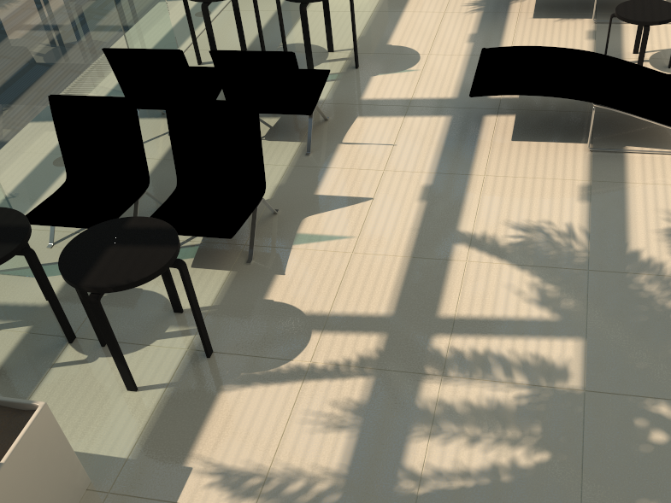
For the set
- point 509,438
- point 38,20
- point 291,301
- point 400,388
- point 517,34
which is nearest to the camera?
point 509,438

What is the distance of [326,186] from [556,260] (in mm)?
1997

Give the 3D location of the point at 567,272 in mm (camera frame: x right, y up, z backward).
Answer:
(1563, -141, -5022)

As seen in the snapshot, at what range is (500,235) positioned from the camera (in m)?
5.44

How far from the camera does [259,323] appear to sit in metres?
4.92

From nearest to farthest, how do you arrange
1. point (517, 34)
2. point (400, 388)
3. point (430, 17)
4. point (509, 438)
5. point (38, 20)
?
point (509, 438) → point (400, 388) → point (38, 20) → point (517, 34) → point (430, 17)

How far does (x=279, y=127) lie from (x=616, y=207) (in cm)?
309

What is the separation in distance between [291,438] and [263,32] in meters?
5.98

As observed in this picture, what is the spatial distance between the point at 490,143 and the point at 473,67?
1503mm

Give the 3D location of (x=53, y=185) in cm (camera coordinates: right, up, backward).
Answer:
(-233, 52, -650)

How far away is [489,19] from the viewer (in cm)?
866

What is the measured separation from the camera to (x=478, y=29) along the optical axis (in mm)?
8474

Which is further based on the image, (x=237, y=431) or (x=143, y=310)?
(x=143, y=310)

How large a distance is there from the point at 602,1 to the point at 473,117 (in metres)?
2.99

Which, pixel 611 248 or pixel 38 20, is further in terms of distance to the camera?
pixel 38 20

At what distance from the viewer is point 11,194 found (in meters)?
6.00

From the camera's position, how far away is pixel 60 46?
21.6ft

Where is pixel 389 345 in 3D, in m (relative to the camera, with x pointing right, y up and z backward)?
(0.34, -0.58, -4.62)

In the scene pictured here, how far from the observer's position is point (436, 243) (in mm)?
5435

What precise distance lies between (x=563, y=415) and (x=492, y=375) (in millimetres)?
492

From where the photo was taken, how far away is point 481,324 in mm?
4693

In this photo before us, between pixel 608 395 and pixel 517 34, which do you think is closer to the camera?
pixel 608 395

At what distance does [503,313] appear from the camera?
475 centimetres
